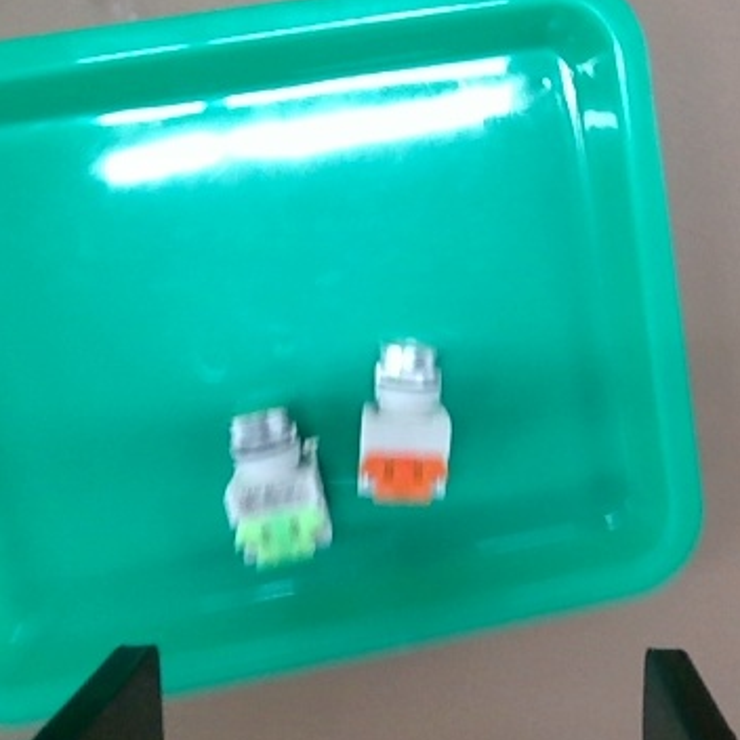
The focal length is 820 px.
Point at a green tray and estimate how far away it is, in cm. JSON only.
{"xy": [87, 244], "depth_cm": 33.5}
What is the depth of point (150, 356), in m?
0.345
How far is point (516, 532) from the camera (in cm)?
37.6
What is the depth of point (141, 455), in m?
0.350
